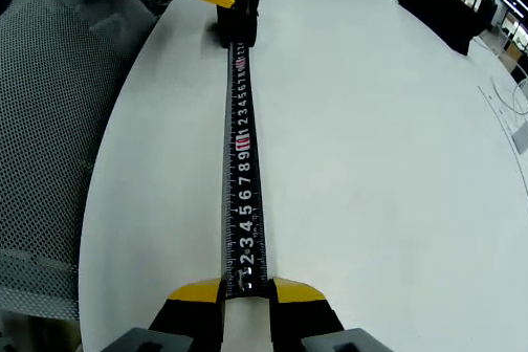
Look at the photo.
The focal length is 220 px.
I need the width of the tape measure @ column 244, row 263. Approximately 23 mm.
